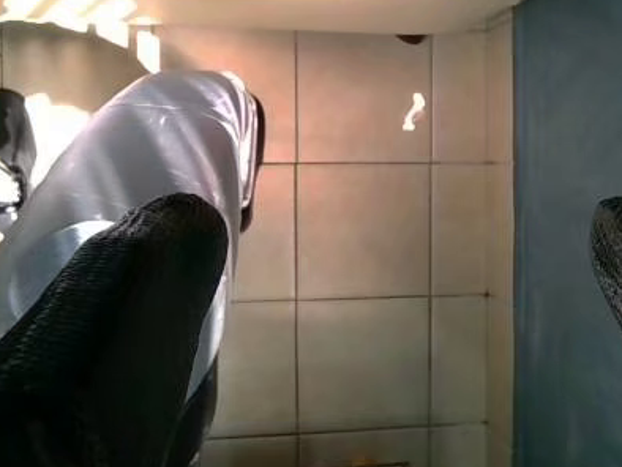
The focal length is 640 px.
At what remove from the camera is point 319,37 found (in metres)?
0.865

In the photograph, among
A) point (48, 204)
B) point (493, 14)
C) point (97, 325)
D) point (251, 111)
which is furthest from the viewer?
point (493, 14)

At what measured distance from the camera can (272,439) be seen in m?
0.942

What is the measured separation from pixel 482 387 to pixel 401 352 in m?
0.134

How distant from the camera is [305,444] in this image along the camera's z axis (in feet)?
3.105

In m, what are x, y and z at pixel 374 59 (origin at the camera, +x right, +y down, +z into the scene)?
(0.089, -0.243, 0.876)

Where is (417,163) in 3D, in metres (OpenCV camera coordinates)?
(0.152, -0.099, 0.903)

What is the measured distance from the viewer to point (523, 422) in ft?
2.803

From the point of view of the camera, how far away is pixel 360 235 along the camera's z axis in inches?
35.96

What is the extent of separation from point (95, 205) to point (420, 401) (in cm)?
76.5

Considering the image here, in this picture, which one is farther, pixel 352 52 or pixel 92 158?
pixel 352 52

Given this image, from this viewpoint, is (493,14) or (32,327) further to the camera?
(493,14)

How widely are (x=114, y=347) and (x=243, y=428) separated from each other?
911 millimetres

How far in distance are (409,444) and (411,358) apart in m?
0.126

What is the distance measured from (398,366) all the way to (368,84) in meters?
0.408

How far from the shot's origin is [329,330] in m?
0.928

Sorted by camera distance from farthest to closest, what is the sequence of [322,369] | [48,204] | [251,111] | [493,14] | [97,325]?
1. [322,369]
2. [493,14]
3. [251,111]
4. [48,204]
5. [97,325]

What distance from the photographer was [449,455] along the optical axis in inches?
37.90

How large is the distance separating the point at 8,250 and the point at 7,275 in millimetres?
11

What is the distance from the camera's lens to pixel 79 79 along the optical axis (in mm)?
845

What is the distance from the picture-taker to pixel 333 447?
94.9 cm

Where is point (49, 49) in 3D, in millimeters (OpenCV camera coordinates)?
(-335, -237, 835)

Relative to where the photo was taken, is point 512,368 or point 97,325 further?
point 512,368
